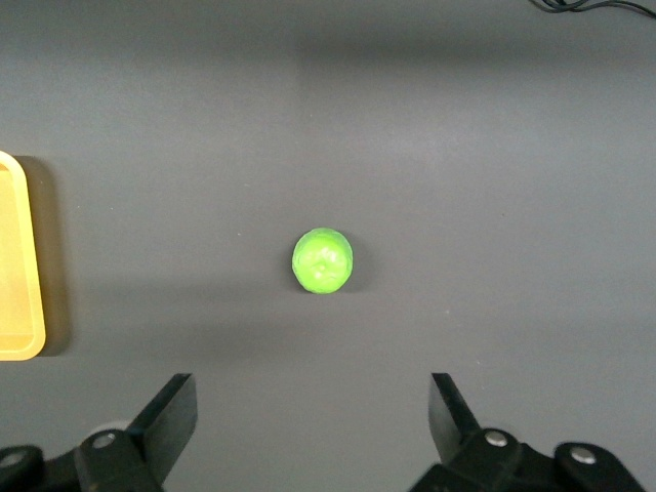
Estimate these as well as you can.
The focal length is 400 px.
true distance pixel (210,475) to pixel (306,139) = 19.2 inches
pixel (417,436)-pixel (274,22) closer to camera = Pixel (274,22)
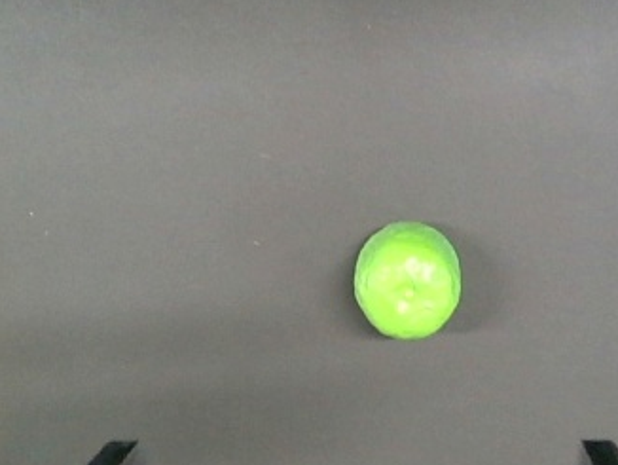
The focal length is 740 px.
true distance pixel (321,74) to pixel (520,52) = 5.6 inches
